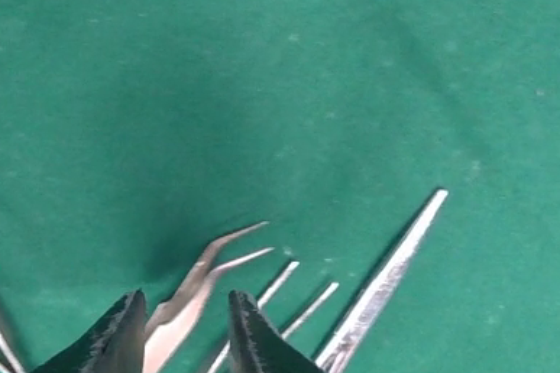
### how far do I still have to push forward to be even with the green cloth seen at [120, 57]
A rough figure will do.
3 centimetres along the approach axis.

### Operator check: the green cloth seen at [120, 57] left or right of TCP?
Left.

